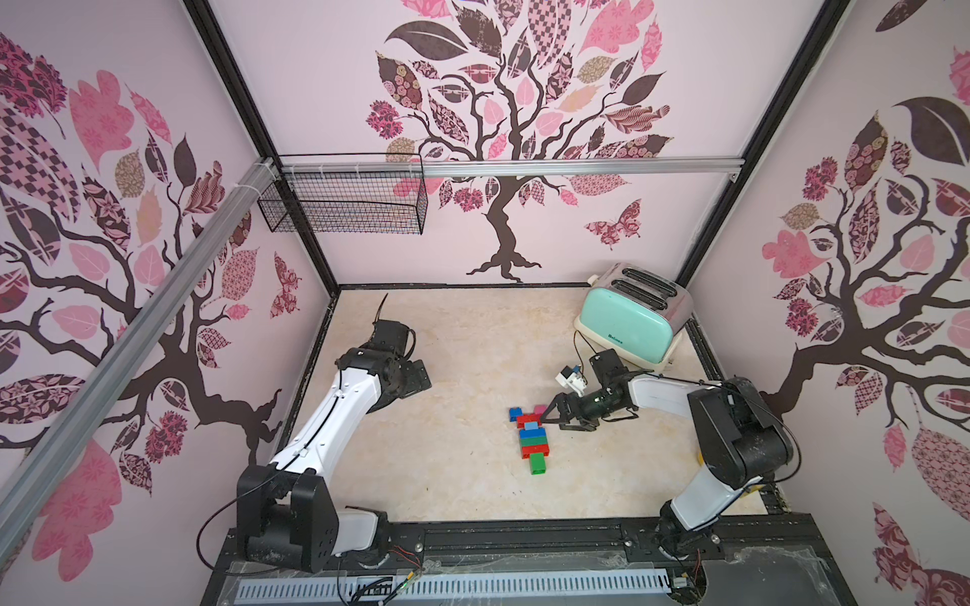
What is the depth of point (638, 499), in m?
0.820
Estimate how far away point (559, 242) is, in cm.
117.6
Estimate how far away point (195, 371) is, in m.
0.707
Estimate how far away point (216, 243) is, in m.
0.706
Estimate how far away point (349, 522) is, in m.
0.561
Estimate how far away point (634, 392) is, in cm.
68.9
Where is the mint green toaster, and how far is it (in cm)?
(641, 316), 92.2 cm
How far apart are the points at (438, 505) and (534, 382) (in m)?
0.391
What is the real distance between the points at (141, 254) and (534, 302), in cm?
92.5
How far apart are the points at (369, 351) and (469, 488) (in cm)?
42.9
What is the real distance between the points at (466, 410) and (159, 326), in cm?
63.2
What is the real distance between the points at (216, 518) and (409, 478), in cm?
48.7
